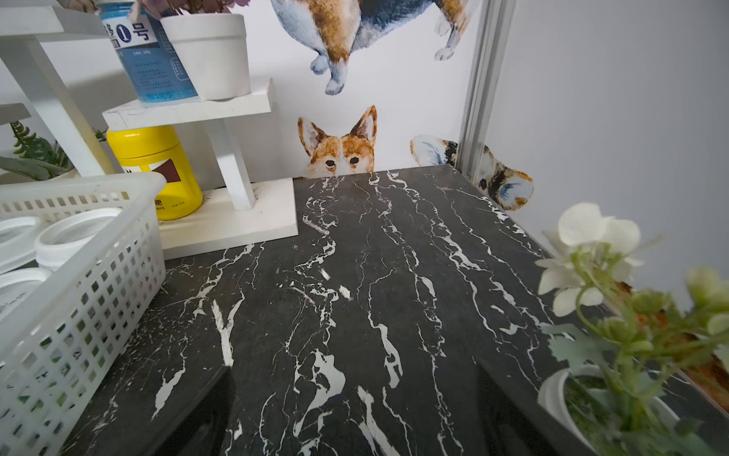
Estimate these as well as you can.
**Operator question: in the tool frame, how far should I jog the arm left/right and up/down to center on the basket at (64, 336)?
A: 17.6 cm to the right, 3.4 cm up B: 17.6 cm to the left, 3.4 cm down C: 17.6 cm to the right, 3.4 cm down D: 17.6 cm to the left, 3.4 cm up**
B

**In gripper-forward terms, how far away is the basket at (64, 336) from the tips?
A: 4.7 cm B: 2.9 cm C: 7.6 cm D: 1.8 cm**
A

